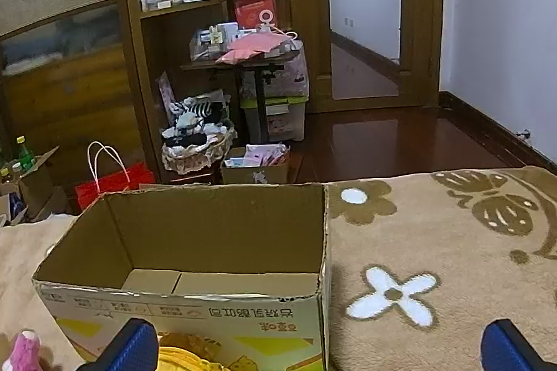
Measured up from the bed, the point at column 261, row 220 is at 0.07 metres.
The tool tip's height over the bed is 0.18 metres.
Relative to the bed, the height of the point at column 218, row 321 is 0.09 metres.
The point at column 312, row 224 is 0.06 metres above the bed.
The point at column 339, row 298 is 0.00 metres above the bed.
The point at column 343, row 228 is 0.00 metres above the bed.
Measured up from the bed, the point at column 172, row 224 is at 0.07 metres.
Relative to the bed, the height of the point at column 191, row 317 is 0.09 metres.
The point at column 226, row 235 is 0.05 metres above the bed.
